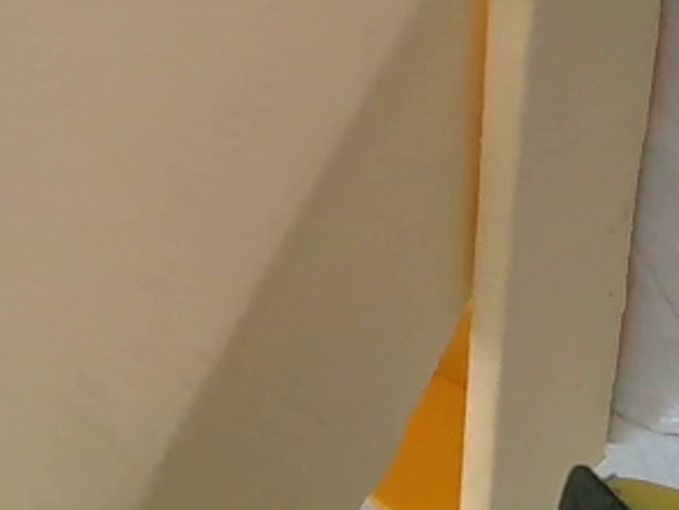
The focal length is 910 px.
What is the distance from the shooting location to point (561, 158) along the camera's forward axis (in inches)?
5.12

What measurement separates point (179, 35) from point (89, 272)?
0.122 feet

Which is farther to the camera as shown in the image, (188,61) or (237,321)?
(188,61)

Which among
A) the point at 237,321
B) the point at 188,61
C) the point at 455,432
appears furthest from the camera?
the point at 455,432

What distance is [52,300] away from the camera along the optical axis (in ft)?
0.400

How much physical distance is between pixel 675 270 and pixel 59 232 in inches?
3.95

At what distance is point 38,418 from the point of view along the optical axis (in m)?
0.114

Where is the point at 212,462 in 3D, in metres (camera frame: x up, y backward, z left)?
(-0.024, -0.107, 0.015)

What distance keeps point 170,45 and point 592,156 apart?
2.51 inches

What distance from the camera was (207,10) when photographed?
5.05 inches

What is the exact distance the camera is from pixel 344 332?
0.384ft

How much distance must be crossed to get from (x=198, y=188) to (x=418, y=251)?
3.0 cm

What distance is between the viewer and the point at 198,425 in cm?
10.3

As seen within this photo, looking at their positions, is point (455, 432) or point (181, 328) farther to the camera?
point (455, 432)

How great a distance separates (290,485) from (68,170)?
5.5cm

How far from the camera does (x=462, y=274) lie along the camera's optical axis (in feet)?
0.429

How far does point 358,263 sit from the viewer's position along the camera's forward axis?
114 mm

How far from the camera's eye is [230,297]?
106mm

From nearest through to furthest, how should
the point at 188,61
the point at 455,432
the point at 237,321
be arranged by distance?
1. the point at 237,321
2. the point at 188,61
3. the point at 455,432

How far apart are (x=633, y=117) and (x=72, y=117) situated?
8.6 cm

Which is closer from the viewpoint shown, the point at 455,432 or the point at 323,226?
the point at 323,226

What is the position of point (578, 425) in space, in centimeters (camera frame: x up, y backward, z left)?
(-2.9, -16.3, -4.0)

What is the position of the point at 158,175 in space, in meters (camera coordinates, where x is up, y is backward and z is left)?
(0.011, -0.120, 0.024)
